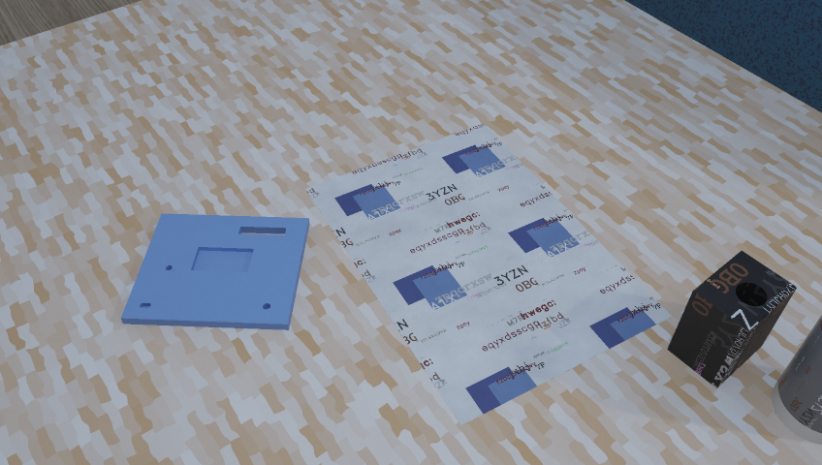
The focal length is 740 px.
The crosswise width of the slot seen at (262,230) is 0.01 metres.
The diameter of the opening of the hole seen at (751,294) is 0.02 metres.
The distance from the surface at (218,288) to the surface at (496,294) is 0.24 metres.
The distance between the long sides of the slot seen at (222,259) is 0.03 metres.
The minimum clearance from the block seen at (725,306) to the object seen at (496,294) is 0.02 metres.
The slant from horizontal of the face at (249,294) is 0 degrees.
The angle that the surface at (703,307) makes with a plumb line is 0 degrees.
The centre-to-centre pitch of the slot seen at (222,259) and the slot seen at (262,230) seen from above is 0.05 metres.
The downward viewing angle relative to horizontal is 47 degrees.
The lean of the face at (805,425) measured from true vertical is 1 degree.
